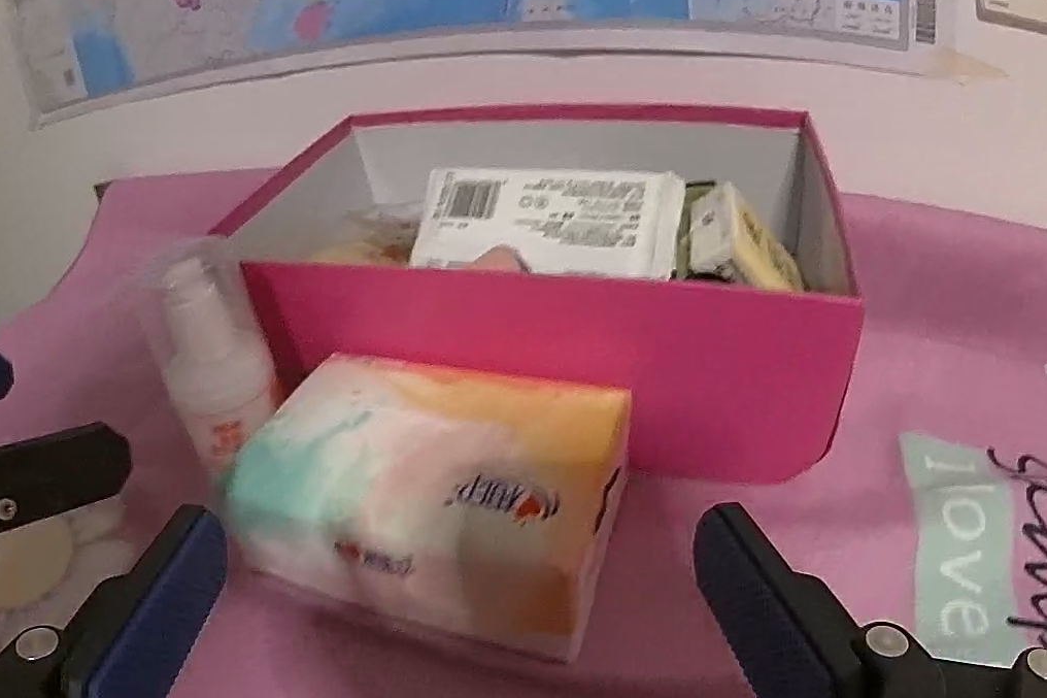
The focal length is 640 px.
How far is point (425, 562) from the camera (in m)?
0.174
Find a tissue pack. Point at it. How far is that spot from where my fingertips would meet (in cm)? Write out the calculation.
Where the fingertips would meet: at (467, 510), depth ≈ 12.9 cm
Tissue pack: at (438, 497), depth ≈ 18.2 cm
Ahead = object depth - fingertip depth = 18.2 - 12.9 = 5.3 cm
Right of the fingertips ≈ -0.8 cm
Down from the fingertips ≈ 1.1 cm
Distance = √(ahead² + right² + down²) = √(5.3² + (-0.8)² + 1.1²) = 5.5 cm
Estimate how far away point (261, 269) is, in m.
0.253
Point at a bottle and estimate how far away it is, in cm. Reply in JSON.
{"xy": [216, 373], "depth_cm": 22.3}
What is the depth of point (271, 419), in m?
0.225
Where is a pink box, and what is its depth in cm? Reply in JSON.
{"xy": [562, 373], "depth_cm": 22.9}
